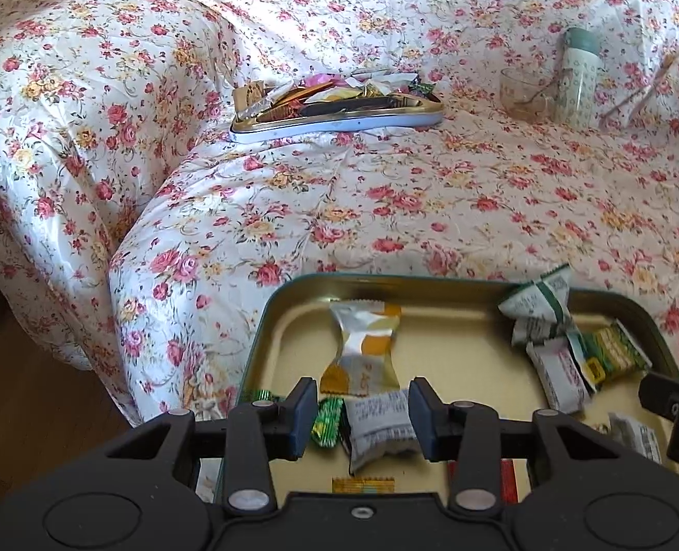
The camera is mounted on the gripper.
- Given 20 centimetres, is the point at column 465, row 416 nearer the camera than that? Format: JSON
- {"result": true}
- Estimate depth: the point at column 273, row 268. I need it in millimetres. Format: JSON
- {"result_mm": 320}
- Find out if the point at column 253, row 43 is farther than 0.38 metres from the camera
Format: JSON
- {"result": true}
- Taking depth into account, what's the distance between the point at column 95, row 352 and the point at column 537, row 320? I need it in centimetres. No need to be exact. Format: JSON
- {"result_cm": 48}
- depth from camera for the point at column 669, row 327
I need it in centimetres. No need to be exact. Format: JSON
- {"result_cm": 25}
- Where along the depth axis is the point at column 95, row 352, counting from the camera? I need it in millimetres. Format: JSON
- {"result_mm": 402}
